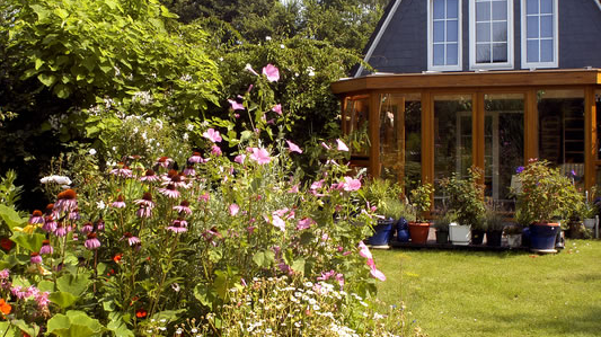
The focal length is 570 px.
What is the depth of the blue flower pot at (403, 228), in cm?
857.0
